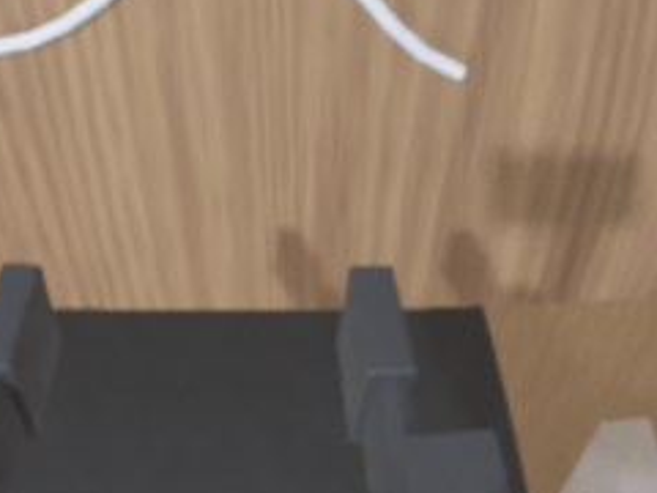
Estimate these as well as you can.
Prompt: If you measured from the camera, how much farther would the surface at x=64, y=349 be than the surface at x=576, y=110?
A: 44.4 cm
B: 94.0 cm
Response: A

Prompt: Which sits in front relative to the camera, the surface at x=220, y=365 or the surface at x=422, y=61?
A: the surface at x=220, y=365
B: the surface at x=422, y=61
Response: B

Prompt: Work out whether the surface at x=113, y=12 or the surface at x=620, y=206 is the more distant one.
A: the surface at x=620, y=206
B: the surface at x=113, y=12
Response: A

Prompt: Camera distance of the surface at x=190, y=313?
A: 42.3 cm
B: 152.5 cm
C: 80.4 cm
Response: C

